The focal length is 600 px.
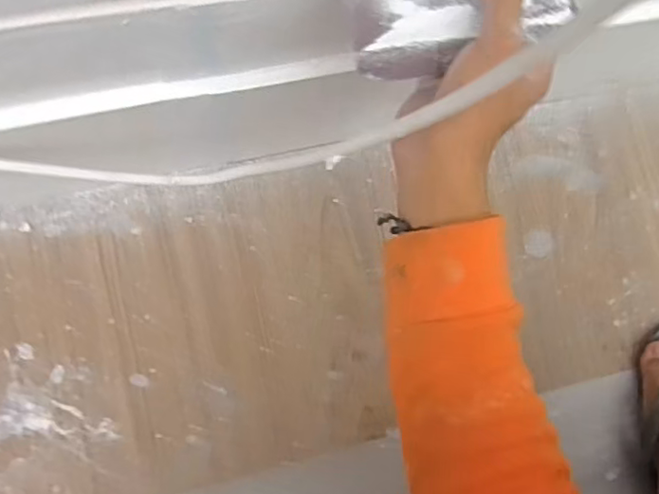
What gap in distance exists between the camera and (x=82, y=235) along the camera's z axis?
60.8 centimetres

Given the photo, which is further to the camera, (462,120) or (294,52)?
(294,52)

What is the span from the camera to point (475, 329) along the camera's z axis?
1.076 ft

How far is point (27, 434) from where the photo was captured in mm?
582

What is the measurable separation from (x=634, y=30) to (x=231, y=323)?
53.6 centimetres

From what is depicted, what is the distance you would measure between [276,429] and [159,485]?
0.121m

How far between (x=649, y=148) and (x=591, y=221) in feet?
0.379

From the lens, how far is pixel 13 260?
60.4 centimetres

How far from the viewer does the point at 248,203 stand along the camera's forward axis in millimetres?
623

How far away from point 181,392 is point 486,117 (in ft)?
1.360

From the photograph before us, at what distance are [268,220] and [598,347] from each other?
0.379 meters

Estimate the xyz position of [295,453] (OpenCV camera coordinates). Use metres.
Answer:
(-0.032, 0.205, 0.593)

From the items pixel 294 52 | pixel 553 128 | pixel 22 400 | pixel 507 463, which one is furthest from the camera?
pixel 553 128

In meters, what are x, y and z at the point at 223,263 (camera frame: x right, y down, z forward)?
(-0.104, 0.017, 0.610)

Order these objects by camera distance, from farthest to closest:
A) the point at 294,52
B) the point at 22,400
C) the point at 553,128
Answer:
the point at 553,128 → the point at 22,400 → the point at 294,52

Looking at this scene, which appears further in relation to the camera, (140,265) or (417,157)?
(140,265)

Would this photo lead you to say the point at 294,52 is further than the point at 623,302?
No

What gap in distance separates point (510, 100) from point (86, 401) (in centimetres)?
48.0

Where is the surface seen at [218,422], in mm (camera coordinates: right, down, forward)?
(-107, 172, 592)

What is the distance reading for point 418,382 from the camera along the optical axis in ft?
1.118

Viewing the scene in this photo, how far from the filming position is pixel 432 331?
1.107ft

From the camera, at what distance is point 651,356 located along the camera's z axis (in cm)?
60.9

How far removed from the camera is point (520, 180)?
2.120 ft
